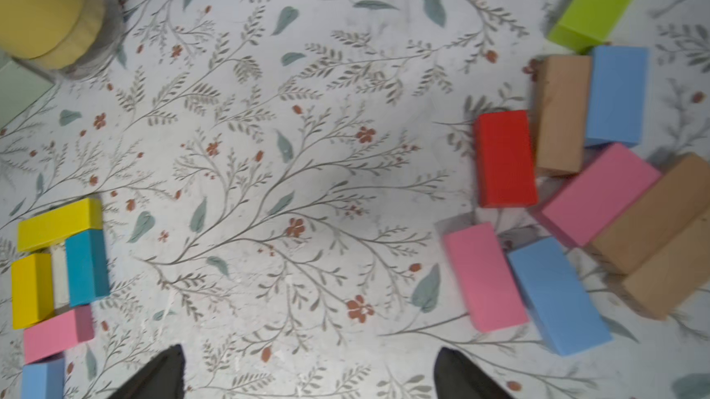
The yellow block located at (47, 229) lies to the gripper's left.
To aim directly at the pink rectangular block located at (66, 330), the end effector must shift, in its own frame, down.
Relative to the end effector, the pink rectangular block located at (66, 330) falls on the left.
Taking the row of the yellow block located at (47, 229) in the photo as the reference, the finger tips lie below it.
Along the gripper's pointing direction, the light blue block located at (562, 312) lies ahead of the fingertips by 5.9 centimeters.
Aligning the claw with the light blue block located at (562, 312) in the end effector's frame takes 14.6 centimeters right and 3.7 centimeters down.
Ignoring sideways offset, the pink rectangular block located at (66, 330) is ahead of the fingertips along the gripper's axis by 10.8 centimeters.
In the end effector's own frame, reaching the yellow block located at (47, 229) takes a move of 26.2 centimeters left, 5.1 centimeters down and 16.6 centimeters forward.
